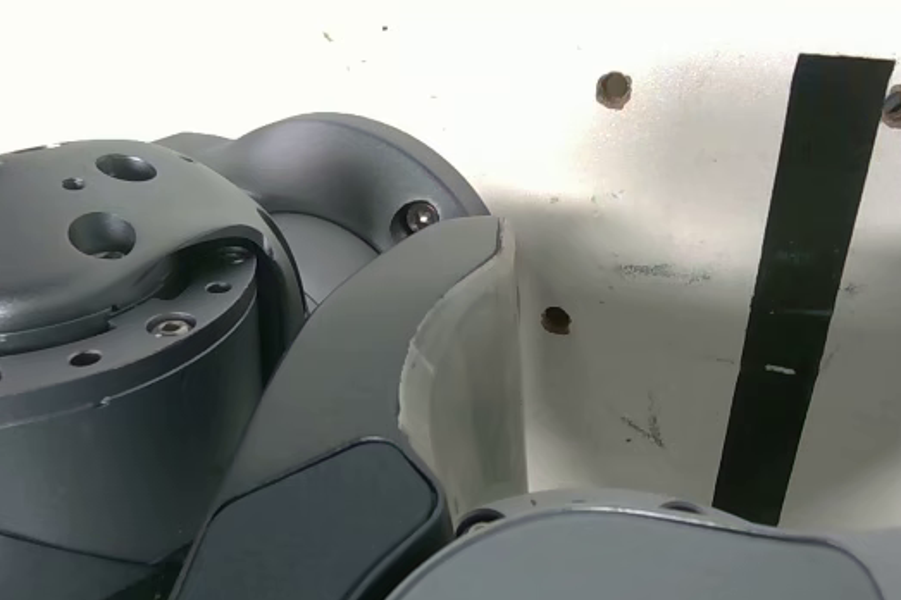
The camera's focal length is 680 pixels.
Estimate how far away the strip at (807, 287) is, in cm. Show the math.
True size ≈ 2.0 cm
Opposite edges: (757, 277), (836, 293)
Size in pixels = √((836 - 757)² + (293 - 277)²) = 81 px
Depth = focal length · true size / size in pixels = 680 · 2.0 / 81 = 16.8 cm
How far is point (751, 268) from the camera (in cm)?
17.3
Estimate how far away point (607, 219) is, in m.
0.179
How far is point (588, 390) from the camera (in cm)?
20.3
